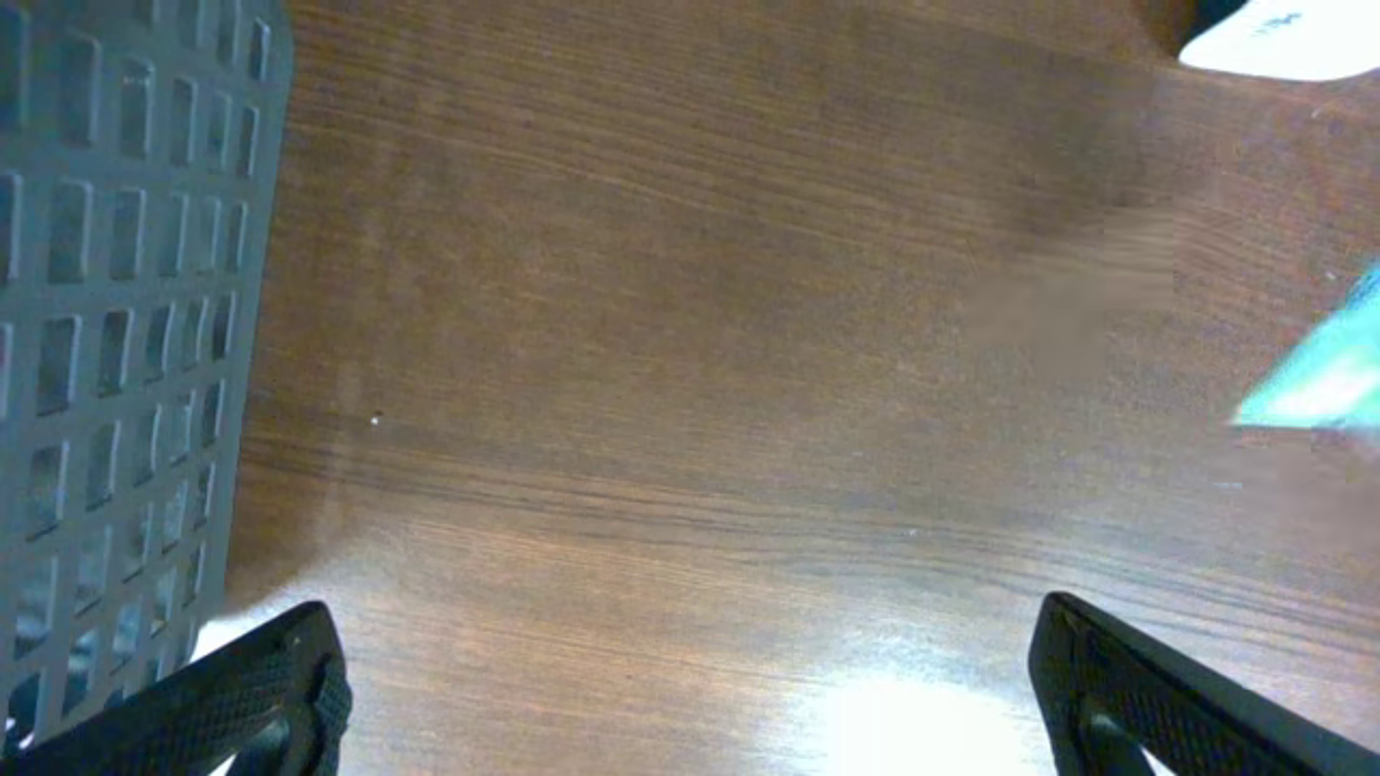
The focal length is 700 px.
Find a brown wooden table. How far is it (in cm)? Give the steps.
Pixel: (650, 324)
Opposite edges: (253, 387), (1249, 387)
Apparent size = 1249 - 253 = 996 px
True size ≈ 50.3 cm
Depth = focal length * true size / apparent size = 700 * 50.3 / 996 = 35.4 cm
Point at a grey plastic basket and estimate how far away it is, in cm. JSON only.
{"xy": [108, 324], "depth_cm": 22.0}
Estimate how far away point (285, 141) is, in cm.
31.8
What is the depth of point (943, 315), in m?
0.35
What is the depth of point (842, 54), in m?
0.32
